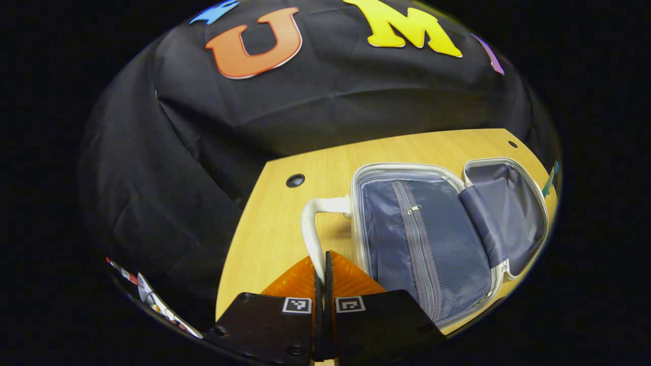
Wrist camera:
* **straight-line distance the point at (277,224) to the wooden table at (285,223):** 1.8 cm
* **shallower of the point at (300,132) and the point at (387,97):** the point at (387,97)
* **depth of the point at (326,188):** 34.9 cm
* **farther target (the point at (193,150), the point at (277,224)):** the point at (193,150)
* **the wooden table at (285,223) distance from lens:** 30.4 cm
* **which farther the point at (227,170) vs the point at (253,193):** the point at (227,170)
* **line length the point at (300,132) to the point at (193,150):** 38.6 cm
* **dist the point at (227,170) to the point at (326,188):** 41.4 cm
